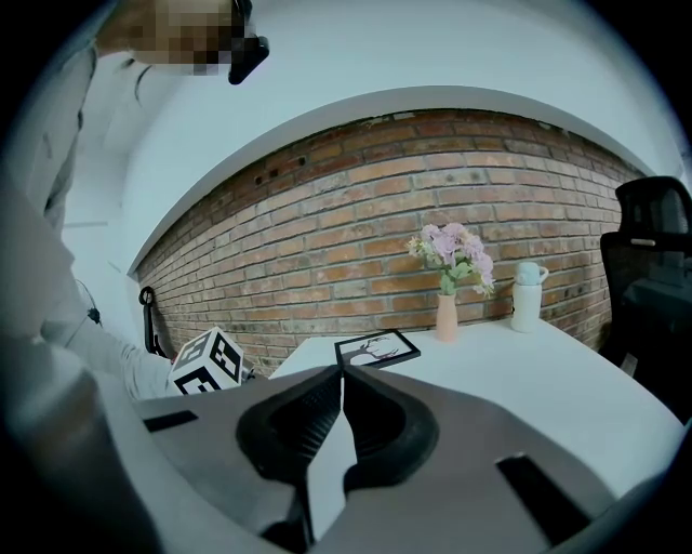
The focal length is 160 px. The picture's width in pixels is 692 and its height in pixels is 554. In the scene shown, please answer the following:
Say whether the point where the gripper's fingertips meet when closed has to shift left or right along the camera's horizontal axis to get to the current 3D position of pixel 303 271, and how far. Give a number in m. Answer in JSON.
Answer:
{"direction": "left", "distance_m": 0.138}

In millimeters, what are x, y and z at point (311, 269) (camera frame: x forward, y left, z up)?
(532, 113, 35)

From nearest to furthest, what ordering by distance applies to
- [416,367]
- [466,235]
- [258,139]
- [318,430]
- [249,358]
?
[318,430]
[466,235]
[416,367]
[258,139]
[249,358]

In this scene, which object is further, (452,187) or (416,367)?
(452,187)

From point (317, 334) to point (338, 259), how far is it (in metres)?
0.282

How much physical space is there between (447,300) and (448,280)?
60mm

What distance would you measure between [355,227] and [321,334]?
0.380m

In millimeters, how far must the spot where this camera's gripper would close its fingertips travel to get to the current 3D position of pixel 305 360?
378

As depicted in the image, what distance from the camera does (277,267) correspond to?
56.4 centimetres

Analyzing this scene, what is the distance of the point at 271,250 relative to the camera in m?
0.558

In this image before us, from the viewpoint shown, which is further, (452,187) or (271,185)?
(271,185)

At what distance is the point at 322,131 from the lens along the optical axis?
437mm

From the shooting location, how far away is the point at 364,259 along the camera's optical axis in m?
0.485

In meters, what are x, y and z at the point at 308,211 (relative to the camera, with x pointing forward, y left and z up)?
(0.501, 0.122, 0.224)

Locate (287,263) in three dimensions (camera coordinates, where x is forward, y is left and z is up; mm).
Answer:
(551, 207, 60)

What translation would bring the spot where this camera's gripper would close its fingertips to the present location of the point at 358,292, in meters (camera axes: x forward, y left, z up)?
(0.400, -0.045, 0.015)

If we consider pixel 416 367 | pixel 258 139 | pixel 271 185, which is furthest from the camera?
pixel 271 185

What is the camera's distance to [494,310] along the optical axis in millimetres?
406

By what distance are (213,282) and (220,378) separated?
0.760 meters

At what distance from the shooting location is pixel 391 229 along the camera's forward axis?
0.450 m

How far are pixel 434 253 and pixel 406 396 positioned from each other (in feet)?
1.002

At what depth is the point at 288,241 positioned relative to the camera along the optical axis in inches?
21.10

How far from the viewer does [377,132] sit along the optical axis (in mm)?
402

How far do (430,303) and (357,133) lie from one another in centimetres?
58.1

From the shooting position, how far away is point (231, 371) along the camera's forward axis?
0.152 m

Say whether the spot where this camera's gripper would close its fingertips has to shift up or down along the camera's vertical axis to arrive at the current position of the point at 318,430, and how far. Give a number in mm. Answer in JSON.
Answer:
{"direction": "down", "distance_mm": 38}

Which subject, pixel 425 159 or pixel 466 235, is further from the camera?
pixel 425 159
